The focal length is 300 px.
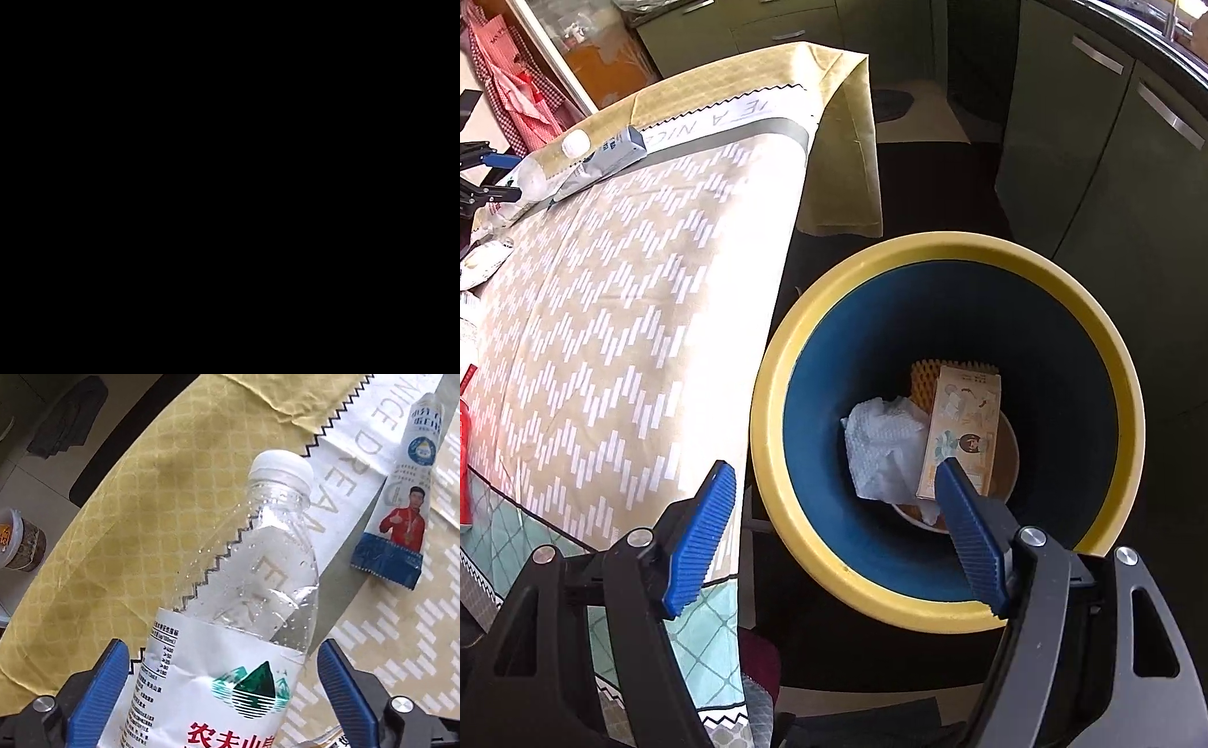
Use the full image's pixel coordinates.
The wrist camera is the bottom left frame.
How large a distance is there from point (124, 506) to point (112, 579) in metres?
0.043

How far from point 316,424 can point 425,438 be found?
0.072 metres

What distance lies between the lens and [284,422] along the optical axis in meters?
0.177

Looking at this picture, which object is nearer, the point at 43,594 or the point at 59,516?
the point at 43,594

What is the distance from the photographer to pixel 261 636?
109 mm

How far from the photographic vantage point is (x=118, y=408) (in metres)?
1.163

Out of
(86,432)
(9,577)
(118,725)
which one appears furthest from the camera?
(86,432)

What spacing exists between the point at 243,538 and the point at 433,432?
13.3cm

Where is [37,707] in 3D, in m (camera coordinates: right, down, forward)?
(-0.054, 0.041, 0.065)

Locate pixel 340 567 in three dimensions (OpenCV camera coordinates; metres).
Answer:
(0.061, 0.004, 0.158)

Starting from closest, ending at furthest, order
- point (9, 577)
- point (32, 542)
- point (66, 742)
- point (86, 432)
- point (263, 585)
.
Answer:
point (66, 742) < point (263, 585) < point (32, 542) < point (9, 577) < point (86, 432)

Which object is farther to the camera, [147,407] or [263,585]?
[147,407]

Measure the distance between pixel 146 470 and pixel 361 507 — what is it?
5.03 inches

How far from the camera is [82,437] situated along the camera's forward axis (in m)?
1.165

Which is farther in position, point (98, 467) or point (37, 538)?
point (98, 467)

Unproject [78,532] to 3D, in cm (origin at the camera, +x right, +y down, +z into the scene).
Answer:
(-8.8, -1.7, 15.9)

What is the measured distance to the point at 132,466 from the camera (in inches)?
6.45

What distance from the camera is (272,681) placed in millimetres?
105

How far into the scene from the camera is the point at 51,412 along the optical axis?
1.233 meters

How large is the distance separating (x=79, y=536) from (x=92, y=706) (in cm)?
11.0

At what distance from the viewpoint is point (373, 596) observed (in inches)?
5.96

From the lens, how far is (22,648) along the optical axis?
15.0 centimetres

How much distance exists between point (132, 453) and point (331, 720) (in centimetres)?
19.0
